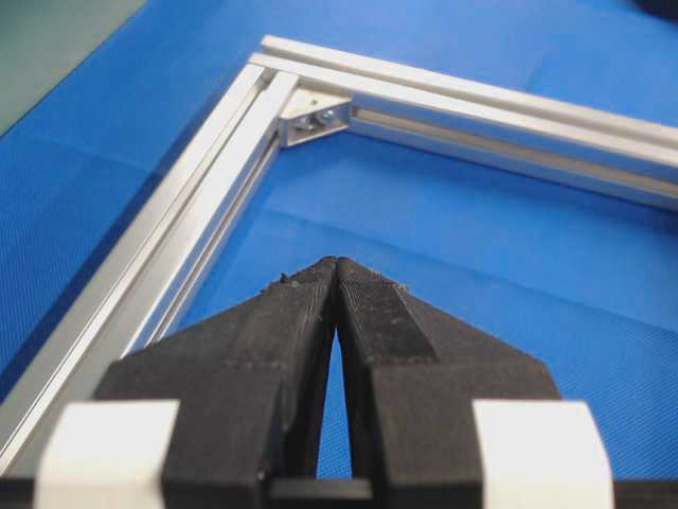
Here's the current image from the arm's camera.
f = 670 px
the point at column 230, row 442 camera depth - 66 millimetres.
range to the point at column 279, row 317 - 100 millimetres.
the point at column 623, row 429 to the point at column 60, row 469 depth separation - 187 millimetres.
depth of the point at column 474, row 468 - 63 millimetres.
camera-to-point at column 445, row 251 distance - 305 millimetres.
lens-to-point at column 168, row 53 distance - 398 millimetres.
